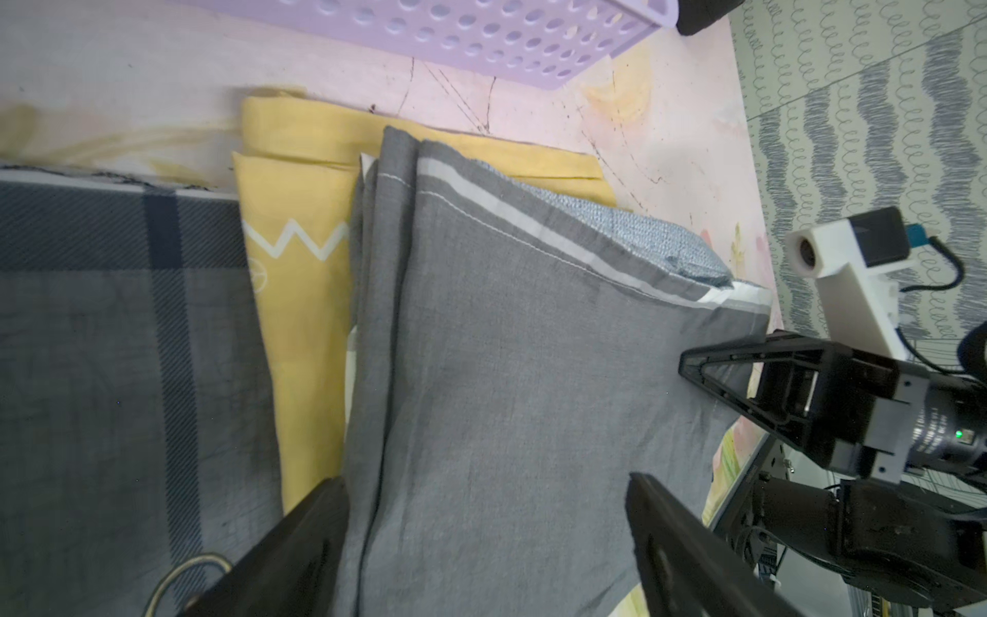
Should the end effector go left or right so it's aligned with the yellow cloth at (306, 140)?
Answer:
Left.
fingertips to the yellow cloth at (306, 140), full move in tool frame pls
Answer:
The hand-frame displacement from the fingertips to the yellow cloth at (306, 140) is 69 mm to the left, 80 mm up and 81 mm forward.
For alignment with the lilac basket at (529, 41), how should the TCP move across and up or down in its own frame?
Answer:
It's 22 mm to the right and 120 mm up.
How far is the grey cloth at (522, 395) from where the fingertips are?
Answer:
The grey cloth at (522, 395) is 68 mm away.
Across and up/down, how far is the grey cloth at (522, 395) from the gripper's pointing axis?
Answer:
The sideways and vertical offset from the gripper's axis to the grey cloth at (522, 395) is 16 mm to the right and 21 mm down.
